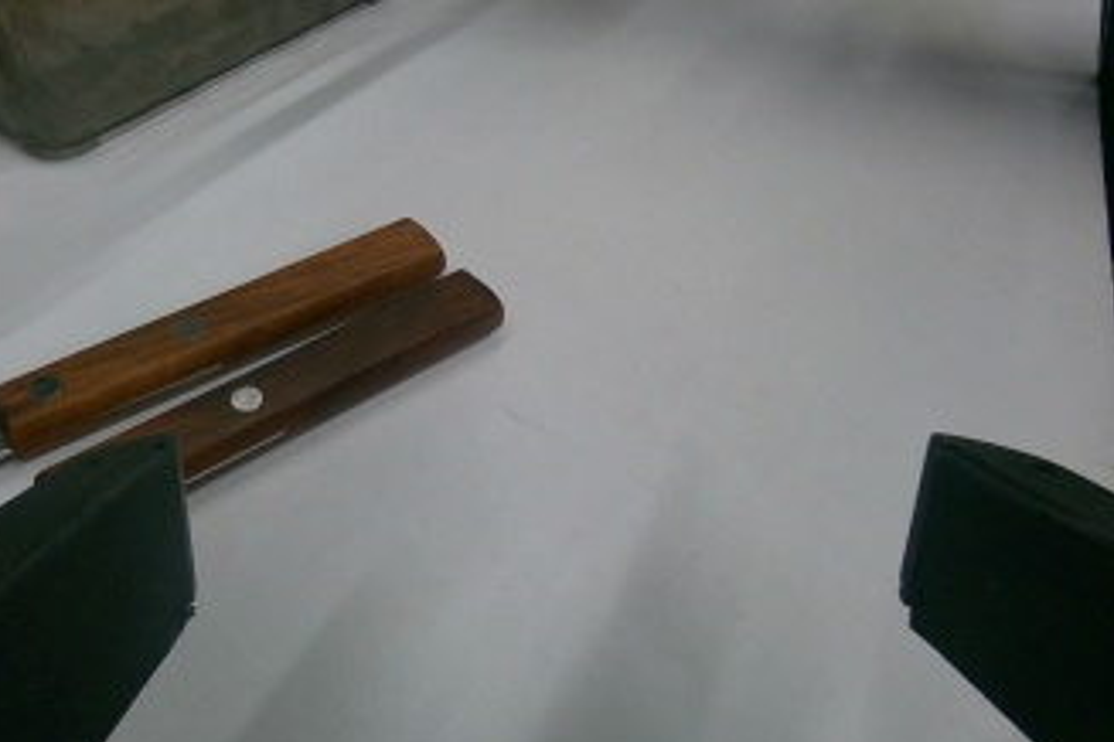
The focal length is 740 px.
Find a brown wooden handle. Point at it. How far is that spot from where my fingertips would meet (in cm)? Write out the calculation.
Where the fingertips would meet: pixel (540, 457), depth ≈ 11.4 cm
Brown wooden handle: pixel (52, 403), depth ≈ 13.3 cm
Ahead = object depth - fingertip depth = 13.3 - 11.4 = 1.9 cm
Right of the fingertips ≈ -8.6 cm
Down from the fingertips ≈ -0.8 cm
Distance = √(ahead² + right² + down²) = √(1.9² + (-8.6)² + (-0.8)²) = 8.8 cm
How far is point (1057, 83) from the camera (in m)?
0.325
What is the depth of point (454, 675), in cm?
12.4
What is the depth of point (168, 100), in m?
0.207
